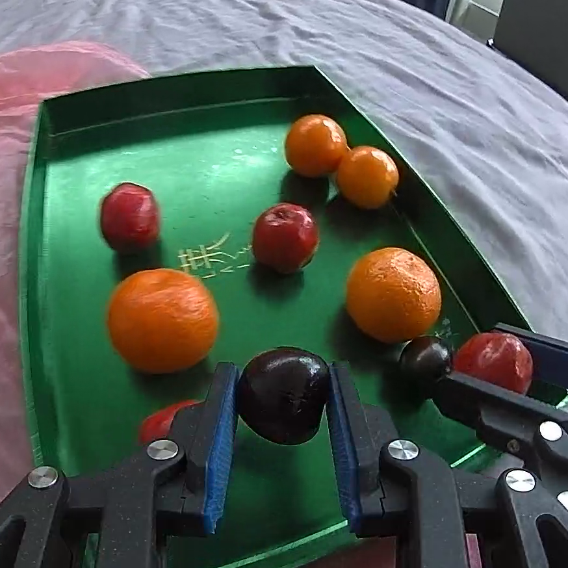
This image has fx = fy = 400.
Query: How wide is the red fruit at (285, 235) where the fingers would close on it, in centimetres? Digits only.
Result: 3.2
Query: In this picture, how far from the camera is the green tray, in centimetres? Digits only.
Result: 26.6
